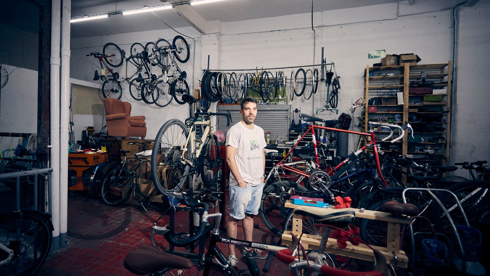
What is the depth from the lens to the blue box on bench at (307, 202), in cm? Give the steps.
Edges: (289, 199), (323, 203)
Real size across the view ≈ 31.2 cm
Size in pixels = √((323 − 289)² + (203 − 199)²) = 34 px
Focal length ≈ 220 px
Distance = focal length × real size / size in pixels = 220 × 31.2 / 34 = 201.9 cm
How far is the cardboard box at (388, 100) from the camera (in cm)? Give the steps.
Edges: (381, 101), (397, 100)
Real size across the view ≈ 36.4 cm
Size in pixels = √((397 − 381)² + (101 − 100)²) = 16 px
Distance = focal length × real size / size in pixels = 220 × 36.4 / 16 = 500.5 cm
